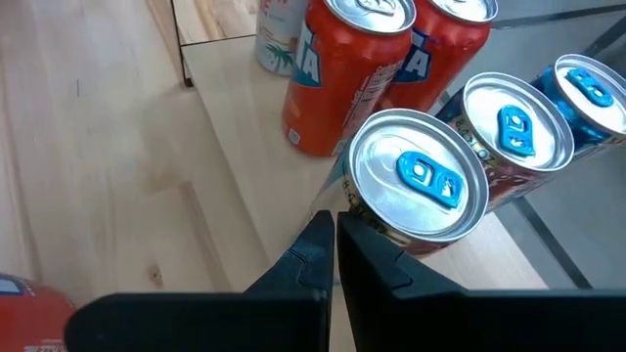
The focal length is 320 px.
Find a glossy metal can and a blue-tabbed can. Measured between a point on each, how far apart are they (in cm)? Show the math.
Glossy metal can: pixel (505, 117), depth ≈ 13.2 cm
Blue-tabbed can: pixel (579, 83), depth ≈ 15.6 cm
Offset across the image ≈ 5.7 cm
Depth offset = 15.6 − 13.2 = 2.4 cm
Straight-line distance = √(offset across the image² + depth offset²) = √(5.7² + 2.4²) = 6.2 cm
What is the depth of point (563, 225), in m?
1.424
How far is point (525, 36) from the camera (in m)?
2.119
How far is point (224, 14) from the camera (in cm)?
38.6
